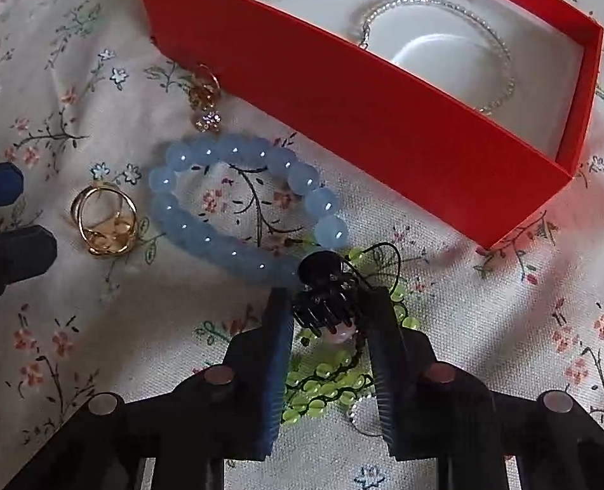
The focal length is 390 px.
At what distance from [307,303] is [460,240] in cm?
6.1

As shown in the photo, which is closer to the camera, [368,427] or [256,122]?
[368,427]

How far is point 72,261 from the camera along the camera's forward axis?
0.459 ft

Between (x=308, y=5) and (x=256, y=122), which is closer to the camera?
(x=308, y=5)

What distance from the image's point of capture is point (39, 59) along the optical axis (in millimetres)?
173

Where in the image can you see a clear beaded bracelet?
(439, 51)

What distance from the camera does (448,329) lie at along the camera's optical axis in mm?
127

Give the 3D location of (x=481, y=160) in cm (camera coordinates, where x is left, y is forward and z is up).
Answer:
(-5.1, 10.1, 2.3)

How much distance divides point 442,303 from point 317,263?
4.6cm

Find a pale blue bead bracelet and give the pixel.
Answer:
[242,209]

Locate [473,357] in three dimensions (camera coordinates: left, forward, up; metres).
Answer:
(-0.059, 0.123, -0.041)

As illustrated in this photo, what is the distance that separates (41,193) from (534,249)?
20.7 cm

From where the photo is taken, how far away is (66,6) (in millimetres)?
188

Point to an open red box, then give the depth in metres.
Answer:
(407, 127), 0.110 metres

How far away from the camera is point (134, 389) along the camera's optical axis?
0.118 meters

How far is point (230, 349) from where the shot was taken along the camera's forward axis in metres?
0.093

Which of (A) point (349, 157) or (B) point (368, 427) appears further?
(A) point (349, 157)

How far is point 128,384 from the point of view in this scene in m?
0.119

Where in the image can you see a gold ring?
(106, 219)

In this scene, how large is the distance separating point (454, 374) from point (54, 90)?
0.214 metres

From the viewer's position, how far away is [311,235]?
0.139 metres
